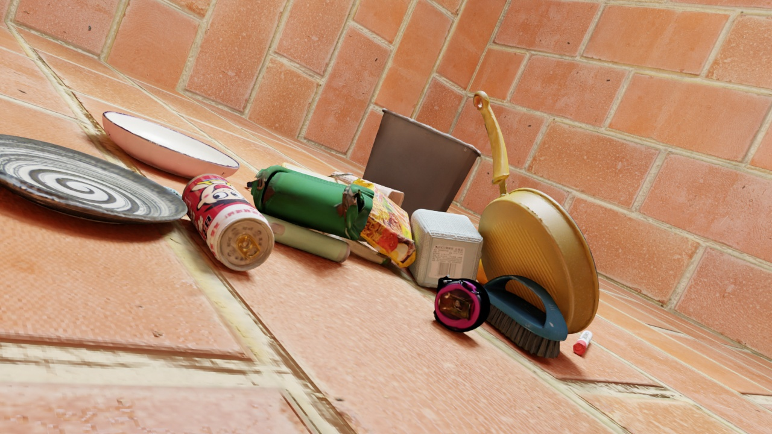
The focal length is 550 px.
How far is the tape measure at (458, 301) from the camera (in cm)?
58.7
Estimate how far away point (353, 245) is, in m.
0.75
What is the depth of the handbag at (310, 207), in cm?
64.4
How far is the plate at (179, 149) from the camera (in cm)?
78.5
